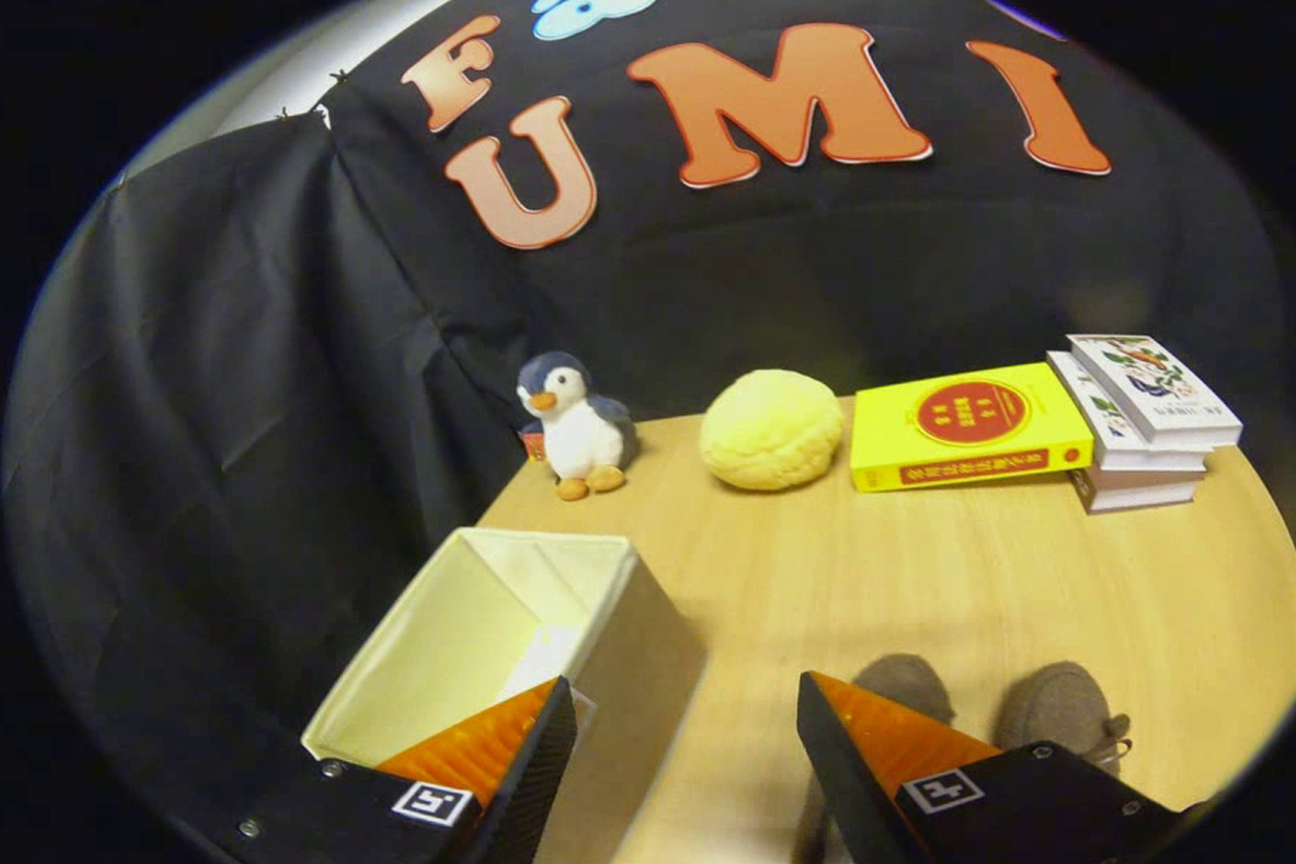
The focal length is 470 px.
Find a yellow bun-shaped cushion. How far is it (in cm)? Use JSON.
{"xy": [772, 429], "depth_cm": 47.7}
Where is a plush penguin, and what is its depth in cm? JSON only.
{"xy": [587, 429], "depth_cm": 61.7}
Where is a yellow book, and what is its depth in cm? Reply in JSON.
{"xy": [982, 426], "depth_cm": 41.9}
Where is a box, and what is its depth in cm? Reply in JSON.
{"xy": [530, 607], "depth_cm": 44.4}
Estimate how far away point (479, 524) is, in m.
0.69
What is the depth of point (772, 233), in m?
0.57
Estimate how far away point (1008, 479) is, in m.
0.42
